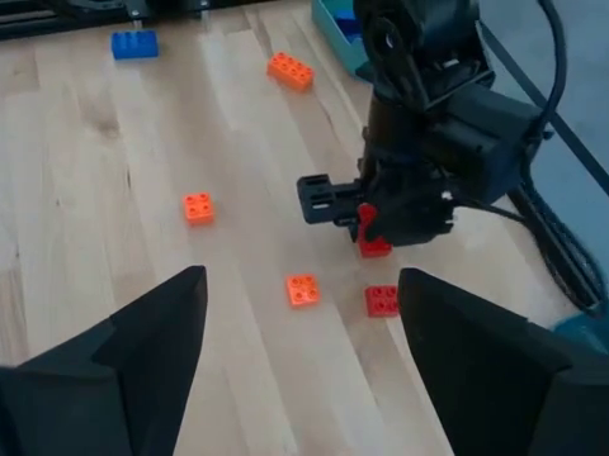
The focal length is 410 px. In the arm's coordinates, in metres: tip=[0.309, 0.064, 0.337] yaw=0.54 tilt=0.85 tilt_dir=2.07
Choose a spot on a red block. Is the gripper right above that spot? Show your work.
Red block: pixel (381, 295)
Where the gripper would land: (251, 405)
Offset right in the image: about 0.143 m
Offset up in the image: about 0.114 m
Image right, in the arm's axes = (cos(yaw), sin(yaw)) = (cos(0.54), sin(0.54)) = (0.858, 0.514)
Image up, in the arm's axes = (-sin(yaw), cos(yaw)) = (-0.514, 0.858)
Move = offset right * image right + offset up * image up = 0.143 * (0.858, 0.514) + 0.114 * (-0.514, 0.858) = (0.064, 0.171) m
Target = tip + move = (0.309, 0.064) + (0.064, 0.171) = (0.373, 0.235) m
Distance to move = sqrt(0.064^2 + 0.171^2) = 0.183 m
Lined up (within 0.02 m)? 0.183 >= 0.02, so no
